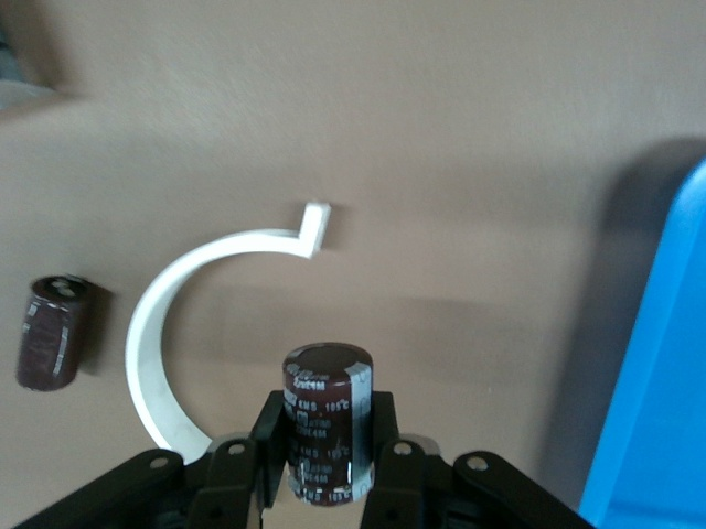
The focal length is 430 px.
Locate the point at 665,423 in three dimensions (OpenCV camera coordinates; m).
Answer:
(0.175, 0.087, 0.239)

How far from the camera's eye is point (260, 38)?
0.21m

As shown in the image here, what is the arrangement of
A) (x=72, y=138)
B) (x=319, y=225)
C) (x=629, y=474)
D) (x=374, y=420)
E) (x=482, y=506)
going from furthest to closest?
1. (x=629, y=474)
2. (x=72, y=138)
3. (x=319, y=225)
4. (x=374, y=420)
5. (x=482, y=506)

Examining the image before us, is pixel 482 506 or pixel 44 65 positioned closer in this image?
pixel 482 506

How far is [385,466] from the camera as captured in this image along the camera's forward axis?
109 mm

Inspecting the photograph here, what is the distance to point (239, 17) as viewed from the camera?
0.20 m

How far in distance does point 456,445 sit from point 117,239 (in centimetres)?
23.2

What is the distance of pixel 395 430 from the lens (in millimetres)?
132

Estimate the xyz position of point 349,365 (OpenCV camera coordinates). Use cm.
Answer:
(-0.2, 3.0, 13.5)

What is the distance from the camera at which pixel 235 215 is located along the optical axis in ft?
0.76

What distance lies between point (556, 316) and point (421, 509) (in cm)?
17.3

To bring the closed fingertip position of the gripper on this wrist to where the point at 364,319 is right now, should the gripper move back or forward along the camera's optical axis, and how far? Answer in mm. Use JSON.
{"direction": "forward", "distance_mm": 76}

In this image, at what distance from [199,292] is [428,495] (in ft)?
0.59

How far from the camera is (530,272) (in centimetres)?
22.5

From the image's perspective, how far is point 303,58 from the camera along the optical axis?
8.13 inches

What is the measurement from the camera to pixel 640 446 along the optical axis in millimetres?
245

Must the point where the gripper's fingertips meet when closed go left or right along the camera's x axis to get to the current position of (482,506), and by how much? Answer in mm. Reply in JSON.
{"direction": "right", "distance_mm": 40}

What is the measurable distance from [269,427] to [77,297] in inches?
6.56

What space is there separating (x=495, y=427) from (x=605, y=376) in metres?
0.07

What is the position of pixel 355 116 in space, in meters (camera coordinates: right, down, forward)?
(0.000, -0.076, 0.212)

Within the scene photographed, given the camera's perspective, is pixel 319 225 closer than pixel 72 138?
Yes

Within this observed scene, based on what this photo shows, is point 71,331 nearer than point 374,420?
No

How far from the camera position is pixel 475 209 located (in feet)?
0.72

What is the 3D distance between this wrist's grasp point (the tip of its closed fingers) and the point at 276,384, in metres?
0.10

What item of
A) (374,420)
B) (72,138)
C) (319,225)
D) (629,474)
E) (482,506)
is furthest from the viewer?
(629,474)

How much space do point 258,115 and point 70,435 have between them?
9.61 inches

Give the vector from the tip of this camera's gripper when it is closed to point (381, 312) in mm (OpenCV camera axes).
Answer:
(24, -38, 74)
